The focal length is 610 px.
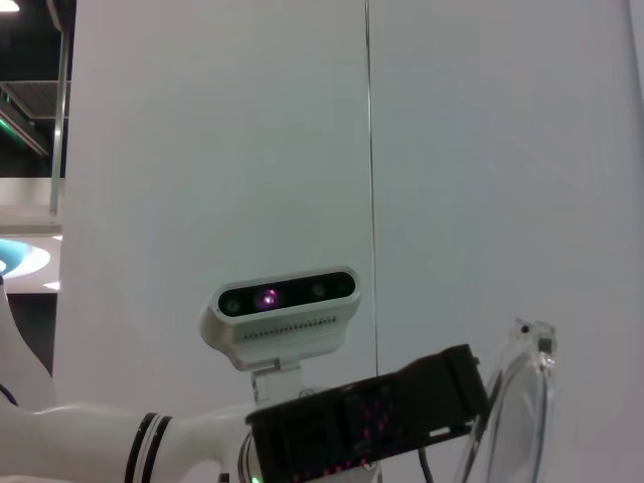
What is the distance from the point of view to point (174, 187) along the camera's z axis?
30.09 inches

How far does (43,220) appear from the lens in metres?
3.470

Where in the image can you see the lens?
(515, 404)

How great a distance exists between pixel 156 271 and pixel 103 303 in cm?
7.4

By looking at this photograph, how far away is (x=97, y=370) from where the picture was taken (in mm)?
733

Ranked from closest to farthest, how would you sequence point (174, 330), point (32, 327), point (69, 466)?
point (69, 466)
point (174, 330)
point (32, 327)

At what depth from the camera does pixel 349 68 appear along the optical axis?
2.572ft

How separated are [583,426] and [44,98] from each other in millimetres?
3742

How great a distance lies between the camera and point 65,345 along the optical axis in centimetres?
73.7

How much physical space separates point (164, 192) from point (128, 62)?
0.177 m

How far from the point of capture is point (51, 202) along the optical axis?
3.487 m

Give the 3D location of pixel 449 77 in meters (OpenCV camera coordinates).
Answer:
(0.154, -0.211, 0.782)

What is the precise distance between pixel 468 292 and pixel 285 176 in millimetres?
269

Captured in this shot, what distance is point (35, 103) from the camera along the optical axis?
12.253 ft

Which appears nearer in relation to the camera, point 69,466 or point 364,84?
point 69,466

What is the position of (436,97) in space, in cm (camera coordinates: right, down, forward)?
(13.7, -18.6, 77.9)

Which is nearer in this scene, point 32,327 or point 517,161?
point 517,161

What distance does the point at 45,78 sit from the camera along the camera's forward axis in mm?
3552
